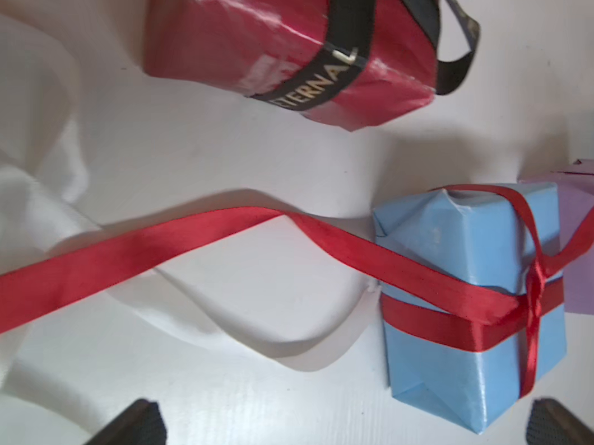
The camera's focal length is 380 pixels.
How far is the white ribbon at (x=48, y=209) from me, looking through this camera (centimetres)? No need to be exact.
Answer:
18 cm.
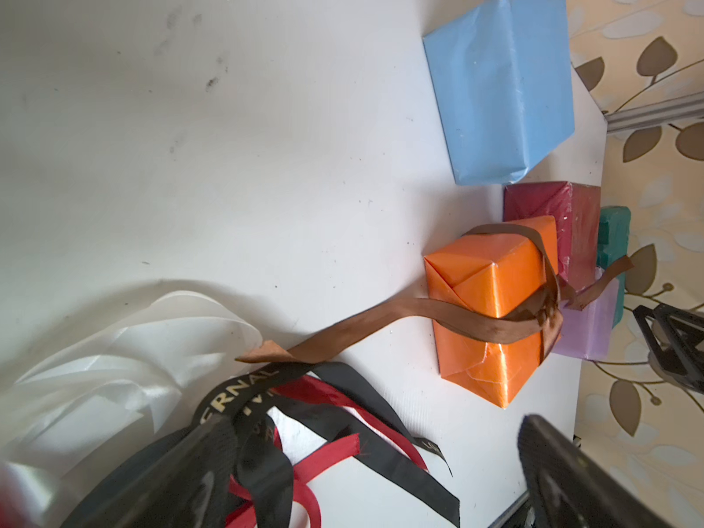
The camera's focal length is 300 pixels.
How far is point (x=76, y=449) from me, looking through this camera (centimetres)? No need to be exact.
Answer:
15 cm.
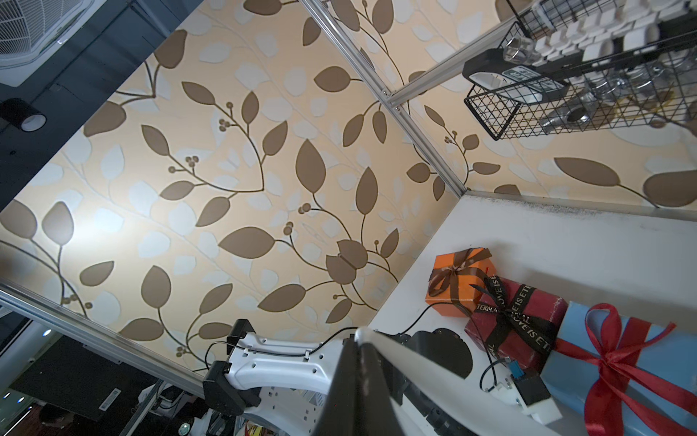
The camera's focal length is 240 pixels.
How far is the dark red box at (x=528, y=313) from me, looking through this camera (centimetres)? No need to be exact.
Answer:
44 cm.
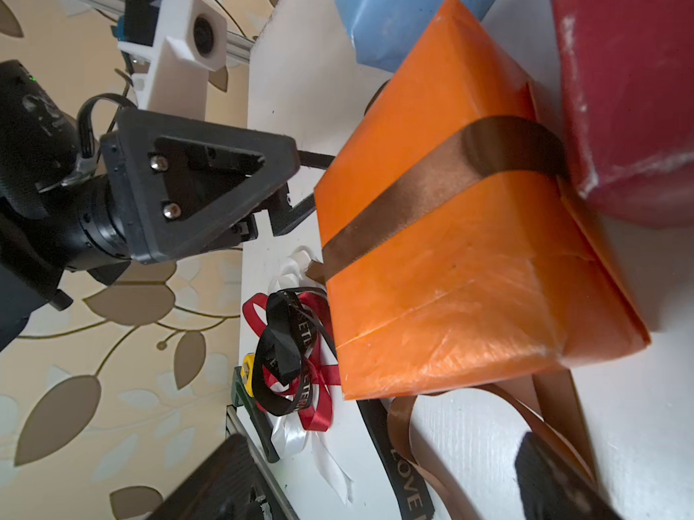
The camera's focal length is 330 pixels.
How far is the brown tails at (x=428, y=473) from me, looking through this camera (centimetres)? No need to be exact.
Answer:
23 cm.
